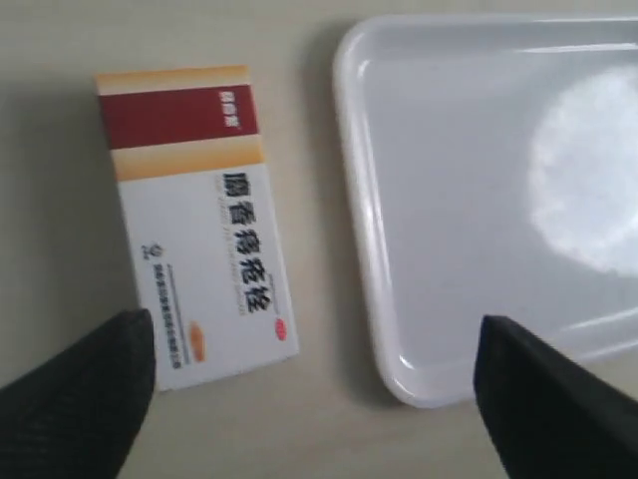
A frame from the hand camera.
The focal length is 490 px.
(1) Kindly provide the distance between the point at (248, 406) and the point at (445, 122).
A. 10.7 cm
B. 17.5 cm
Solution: B. 17.5 cm
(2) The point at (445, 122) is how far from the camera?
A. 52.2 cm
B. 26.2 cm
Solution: B. 26.2 cm
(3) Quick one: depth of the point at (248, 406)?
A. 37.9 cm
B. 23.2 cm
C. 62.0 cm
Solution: B. 23.2 cm
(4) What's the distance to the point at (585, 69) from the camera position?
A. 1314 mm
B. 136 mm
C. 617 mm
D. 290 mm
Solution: D. 290 mm
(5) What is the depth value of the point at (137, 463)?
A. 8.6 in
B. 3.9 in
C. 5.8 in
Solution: A. 8.6 in
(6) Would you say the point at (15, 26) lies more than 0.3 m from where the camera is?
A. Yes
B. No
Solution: B. No
